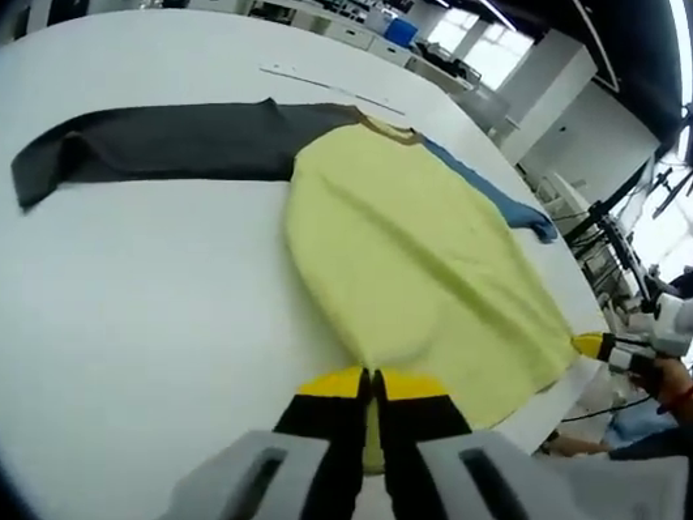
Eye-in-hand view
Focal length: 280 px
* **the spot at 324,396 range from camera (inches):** 3.6
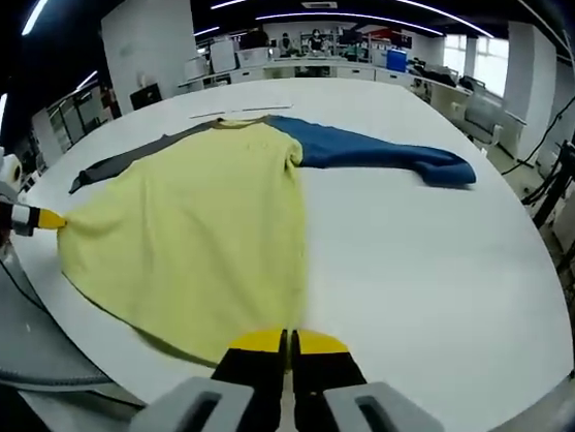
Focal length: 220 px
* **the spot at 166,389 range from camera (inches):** 3.8
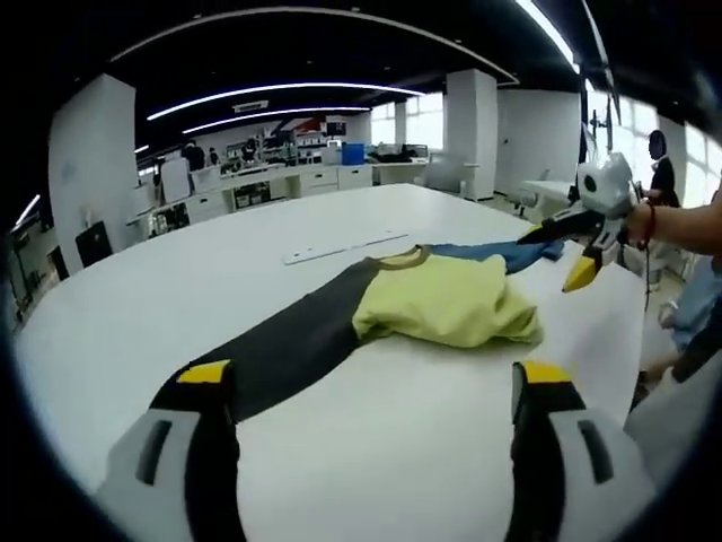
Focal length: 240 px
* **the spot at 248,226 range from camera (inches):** 26.6
